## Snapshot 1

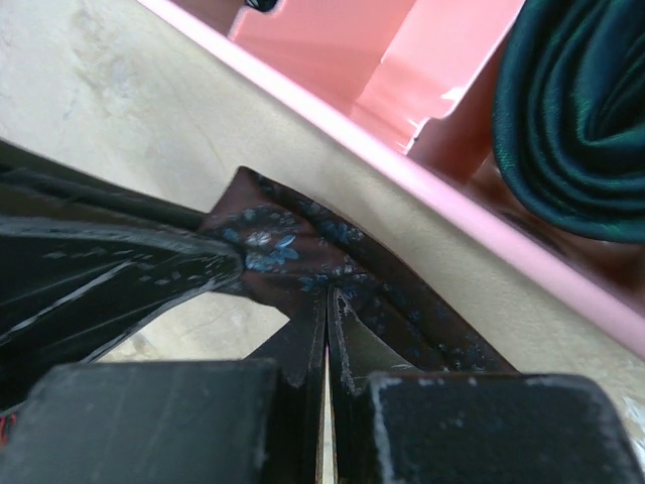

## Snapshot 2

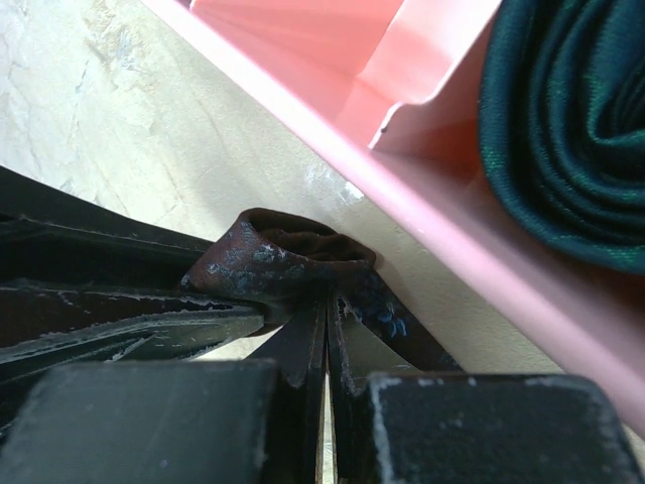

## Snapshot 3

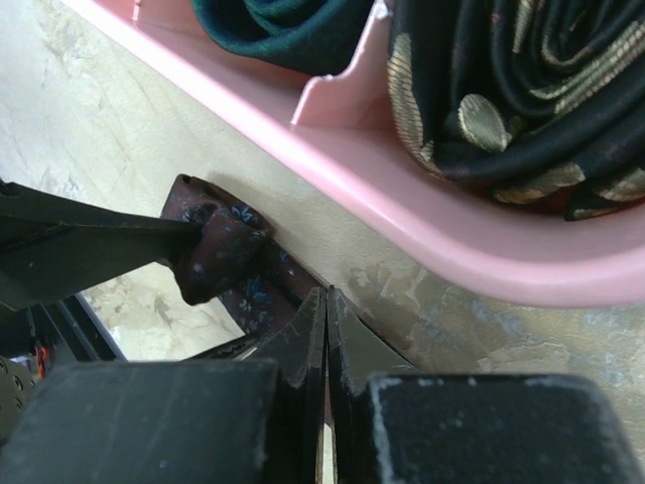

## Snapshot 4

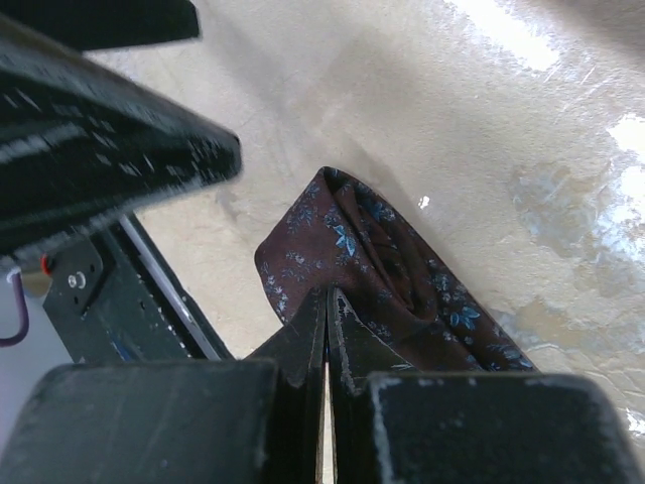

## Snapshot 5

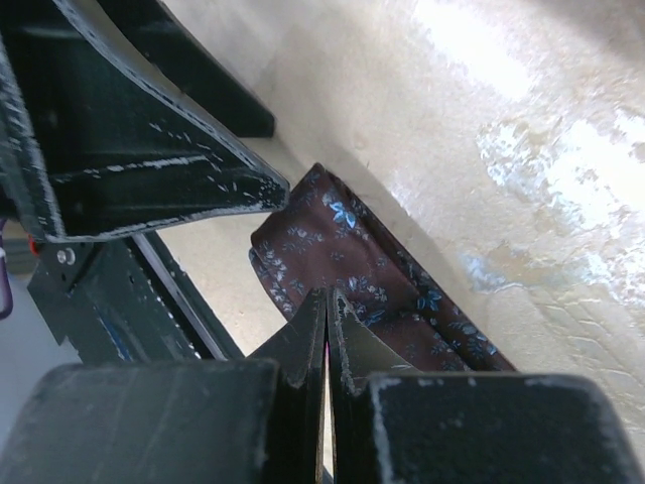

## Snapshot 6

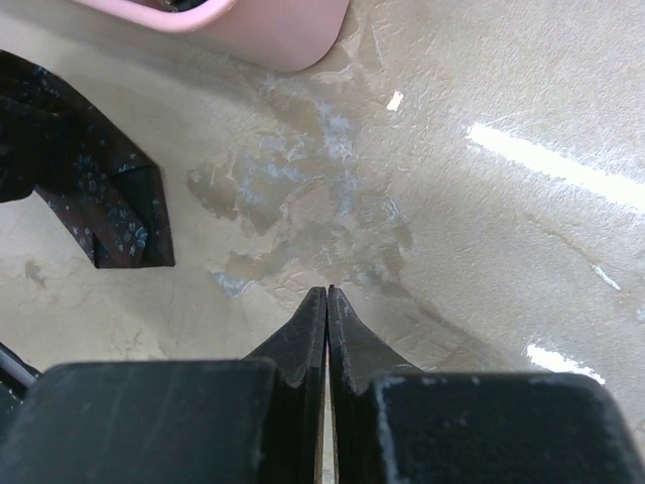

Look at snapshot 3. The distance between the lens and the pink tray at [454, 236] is 6 centimeters.
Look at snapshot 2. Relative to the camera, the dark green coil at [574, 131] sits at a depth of 6 centimeters.
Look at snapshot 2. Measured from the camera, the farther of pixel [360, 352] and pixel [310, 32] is pixel [310, 32].
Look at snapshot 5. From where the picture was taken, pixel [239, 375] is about 3 centimeters away.
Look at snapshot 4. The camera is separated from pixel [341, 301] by 13 centimeters.
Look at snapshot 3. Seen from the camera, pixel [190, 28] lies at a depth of 11 centimeters.
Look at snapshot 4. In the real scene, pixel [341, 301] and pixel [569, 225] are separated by 9 centimeters, point to point.
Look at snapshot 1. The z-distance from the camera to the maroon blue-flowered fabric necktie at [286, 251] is 14 centimeters.
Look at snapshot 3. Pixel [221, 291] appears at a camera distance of 18 centimeters.
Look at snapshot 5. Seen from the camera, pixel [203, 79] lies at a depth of 19 centimeters.
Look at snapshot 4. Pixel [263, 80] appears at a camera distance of 20 centimeters.
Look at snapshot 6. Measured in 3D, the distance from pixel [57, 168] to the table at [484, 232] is 24 centimeters.
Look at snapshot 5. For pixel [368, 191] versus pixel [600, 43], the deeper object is pixel [368, 191].
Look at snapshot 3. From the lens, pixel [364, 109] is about 8 centimeters away.
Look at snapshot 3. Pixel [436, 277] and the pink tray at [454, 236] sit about 9 centimeters from each other.
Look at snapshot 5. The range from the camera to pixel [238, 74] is 23 centimeters.
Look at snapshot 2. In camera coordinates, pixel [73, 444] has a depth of 3 centimeters.
